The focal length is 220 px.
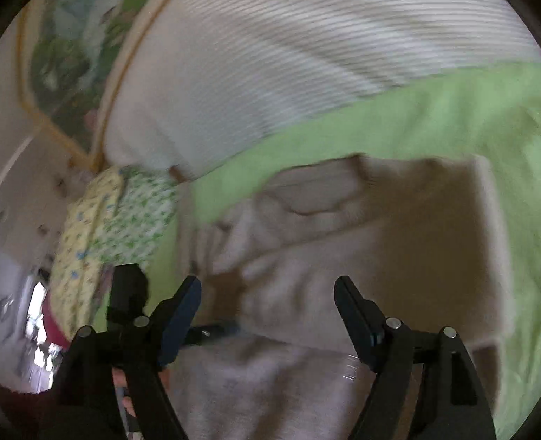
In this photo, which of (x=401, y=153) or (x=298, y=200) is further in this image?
(x=298, y=200)

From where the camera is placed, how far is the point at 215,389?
0.219 meters

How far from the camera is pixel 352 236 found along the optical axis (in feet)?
0.763

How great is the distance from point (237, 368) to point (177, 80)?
1.516 ft

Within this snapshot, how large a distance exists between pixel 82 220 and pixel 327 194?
2.458 ft

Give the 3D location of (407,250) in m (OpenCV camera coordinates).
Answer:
(0.135, 0.030, 0.180)

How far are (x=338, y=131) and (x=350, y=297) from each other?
278mm

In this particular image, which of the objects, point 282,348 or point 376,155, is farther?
point 376,155

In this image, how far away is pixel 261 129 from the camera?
14.66 inches

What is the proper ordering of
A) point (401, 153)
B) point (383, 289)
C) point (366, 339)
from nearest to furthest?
point (366, 339), point (383, 289), point (401, 153)

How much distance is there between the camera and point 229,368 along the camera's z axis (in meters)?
0.228

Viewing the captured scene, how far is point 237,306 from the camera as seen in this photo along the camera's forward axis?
0.914 feet

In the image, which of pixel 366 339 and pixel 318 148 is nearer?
pixel 366 339

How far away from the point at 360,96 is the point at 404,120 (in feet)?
0.265

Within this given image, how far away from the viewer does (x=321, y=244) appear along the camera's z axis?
25.4 centimetres

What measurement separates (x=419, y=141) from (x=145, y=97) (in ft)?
1.614

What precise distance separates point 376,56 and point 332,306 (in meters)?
0.326

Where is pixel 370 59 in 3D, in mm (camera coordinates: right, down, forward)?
(139, -223, 213)

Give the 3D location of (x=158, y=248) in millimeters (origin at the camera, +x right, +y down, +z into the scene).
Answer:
(-328, 83, 569)

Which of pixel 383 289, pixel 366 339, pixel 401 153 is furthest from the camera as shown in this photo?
pixel 401 153

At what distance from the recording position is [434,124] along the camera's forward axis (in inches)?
7.80

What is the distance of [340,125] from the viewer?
11.70 inches

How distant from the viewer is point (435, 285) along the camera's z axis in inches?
5.68
